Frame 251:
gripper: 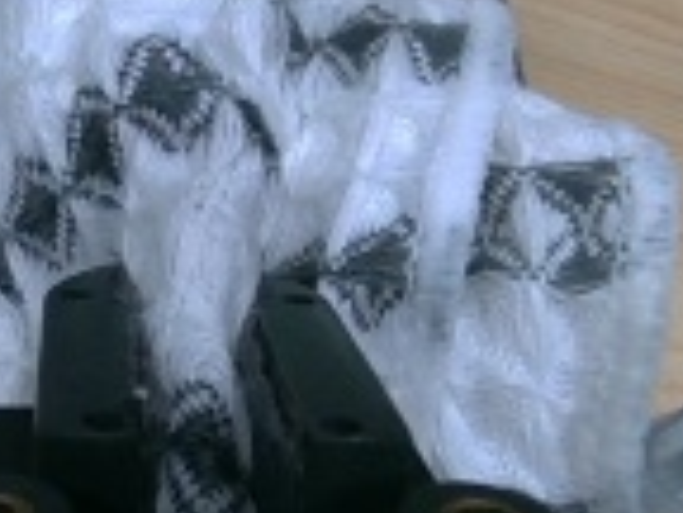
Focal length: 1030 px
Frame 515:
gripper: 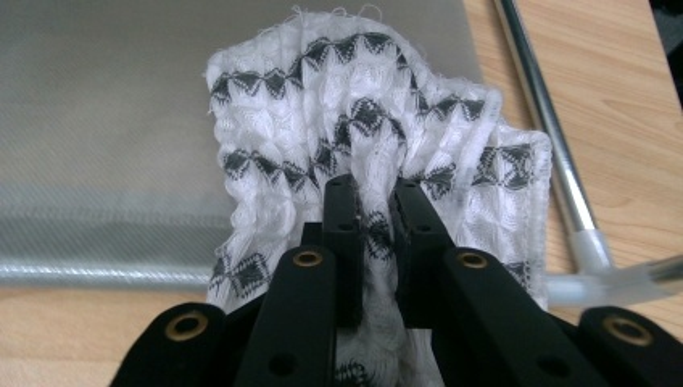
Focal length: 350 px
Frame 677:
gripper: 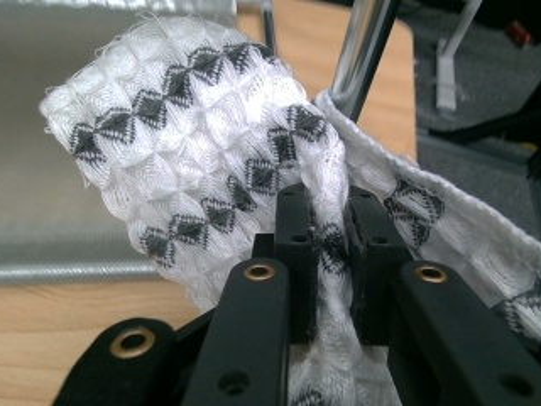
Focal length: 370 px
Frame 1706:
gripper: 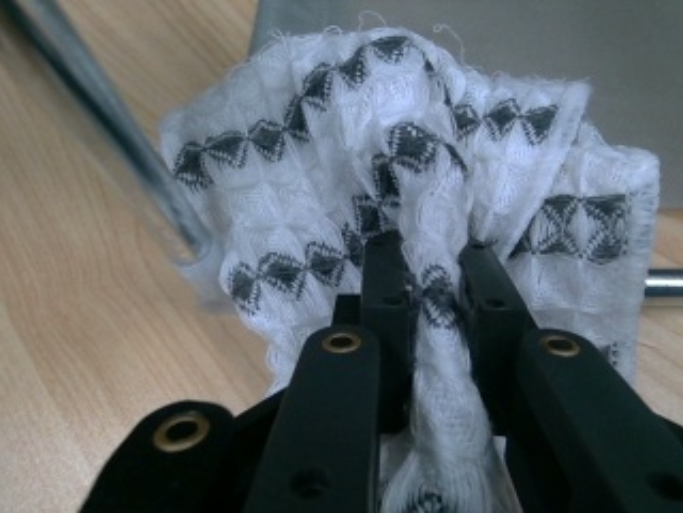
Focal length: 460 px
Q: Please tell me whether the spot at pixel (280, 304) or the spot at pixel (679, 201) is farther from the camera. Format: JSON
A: {"value": "spot at pixel (679, 201)"}
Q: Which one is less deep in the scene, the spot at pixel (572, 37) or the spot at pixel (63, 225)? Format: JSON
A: {"value": "spot at pixel (63, 225)"}
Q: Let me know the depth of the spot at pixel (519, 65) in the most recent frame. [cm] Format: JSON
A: {"value_cm": 16}
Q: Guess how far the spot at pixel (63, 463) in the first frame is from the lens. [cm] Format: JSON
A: {"value_cm": 7}
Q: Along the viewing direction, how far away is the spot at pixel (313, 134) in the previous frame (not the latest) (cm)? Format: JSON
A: {"value_cm": 10}
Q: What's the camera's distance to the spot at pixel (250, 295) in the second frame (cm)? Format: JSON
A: {"value_cm": 9}
